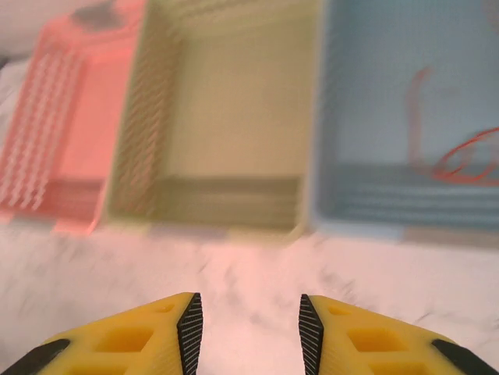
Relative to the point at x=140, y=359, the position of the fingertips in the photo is higher.
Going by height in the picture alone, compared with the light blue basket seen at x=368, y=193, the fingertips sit lower.
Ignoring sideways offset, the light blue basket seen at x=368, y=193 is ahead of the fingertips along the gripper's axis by 7.7 in.
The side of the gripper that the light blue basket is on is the right.
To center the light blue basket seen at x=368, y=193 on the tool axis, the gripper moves 4.4 in to the right and 2.3 in down.
